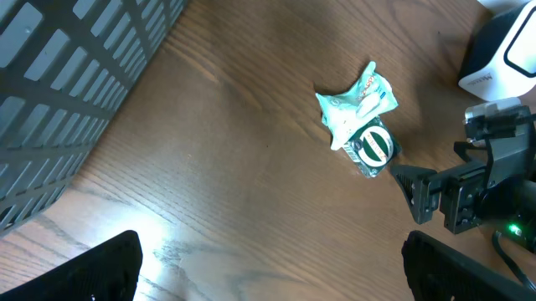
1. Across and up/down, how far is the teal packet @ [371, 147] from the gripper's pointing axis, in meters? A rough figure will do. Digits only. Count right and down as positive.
0.14, 0.09
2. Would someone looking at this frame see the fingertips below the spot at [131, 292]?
no
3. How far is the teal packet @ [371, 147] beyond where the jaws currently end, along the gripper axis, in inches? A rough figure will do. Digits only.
11
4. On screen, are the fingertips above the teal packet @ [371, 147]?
no
